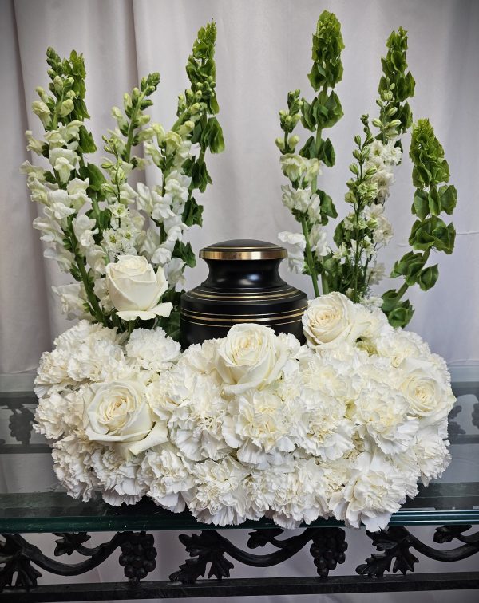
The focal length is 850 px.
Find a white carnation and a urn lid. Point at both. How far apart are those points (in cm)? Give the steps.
White carnation: at (200, 421), depth ≈ 93.2 cm
Urn lid: at (243, 250), depth ≈ 108.8 cm
Offset across the image ≈ 20.2 cm
Depth offset = 108.8 − 93.2 = 15.6 cm
Distance = √(offset across the image² + depth offset²) = √(20.2² + 15.6²) = 25.5 cm
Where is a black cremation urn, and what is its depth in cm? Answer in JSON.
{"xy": [242, 292], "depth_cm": 109.4}
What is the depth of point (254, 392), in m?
0.93
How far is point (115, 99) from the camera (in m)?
1.42
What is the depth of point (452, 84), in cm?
138.7
